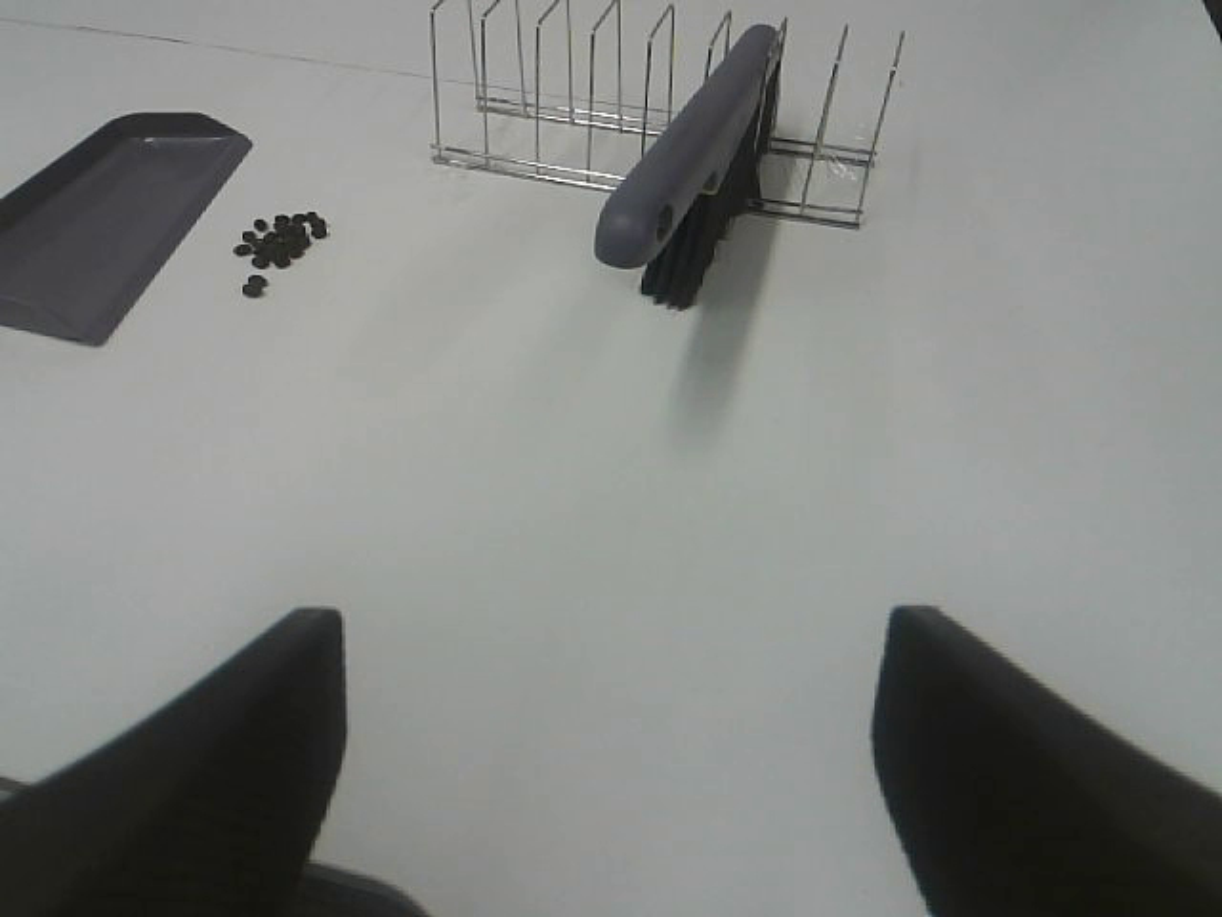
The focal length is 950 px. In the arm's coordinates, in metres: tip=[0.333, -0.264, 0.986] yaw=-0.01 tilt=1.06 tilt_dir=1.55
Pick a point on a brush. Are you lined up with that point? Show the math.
Brush: pixel (688, 153)
Going straight down, the gripper lands: below the picture
Error right in the picture ≈ 0.046 m
Error up in the picture ≈ 0.342 m
Picture right, in the arm's axes = (cos(yaw), sin(yaw)) = (cos(-0.01), sin(-0.01)) = (1.000, -0.010)
Picture up, in the arm's axes = (-sin(yaw), cos(yaw)) = (0.010, 1.000)
Move = error right × picture right + error up × picture up = 0.046 × (1.000, -0.010) + 0.342 × (0.010, 1.000) = (0.049, 0.342) m
Goal = tip + move = (0.333, -0.264) + (0.049, 0.342) = (0.382, 0.078) m
Distance to move = √(0.049² + 0.342²) = 0.345 m
Lined up (within 0.02 m)? 0.345 ≥ 0.02, so no
